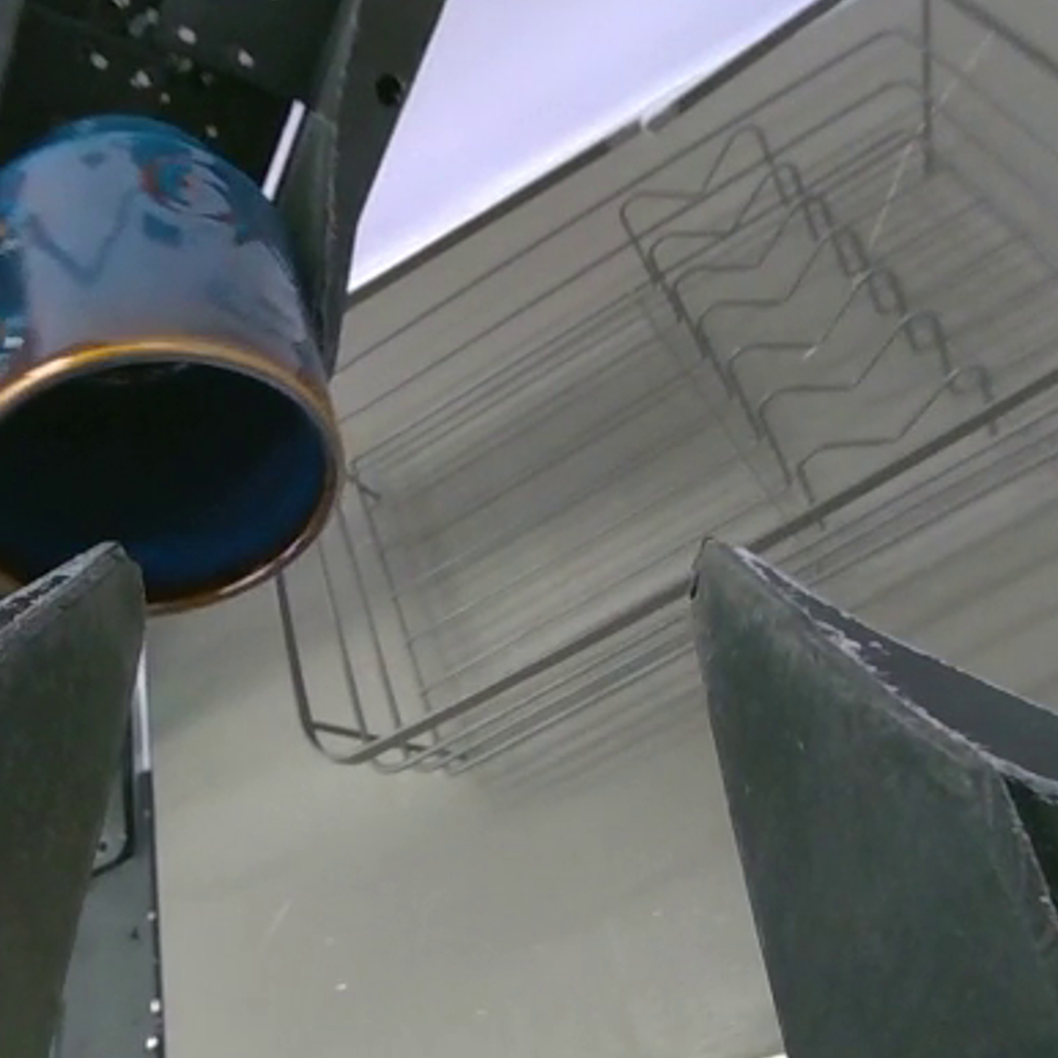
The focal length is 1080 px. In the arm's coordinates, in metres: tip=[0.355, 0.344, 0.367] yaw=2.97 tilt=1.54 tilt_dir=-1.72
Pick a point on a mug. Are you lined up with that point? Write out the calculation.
Mug: at (100, 316)
Where the gripper would land, going straight down: (835, 996)
Gap right in the picture ≈ -0.035 m
Gap up in the picture ≈ 0.032 m
Picture right, in the arm's axes = (cos(yaw), sin(yaw)) = (cos(2.97), sin(2.97)) = (-0.985, 0.171)
Picture up, in the arm's axes = (-sin(yaw), cos(yaw)) = (-0.171, -0.985)
Move = gap right · picture right + gap up · picture up = -0.035 · (-0.985, 0.171) + 0.032 · (-0.171, -0.985) = (0.029, -0.038) m
Goal = tip + move = (0.355, 0.344) + (0.029, -0.038) = (0.384, 0.306) m
Length of the move = √(0.029² + (-0.038)²) = 0.048 m
Lined up (within 0.02 m)? 0.048 ≥ 0.02, so no
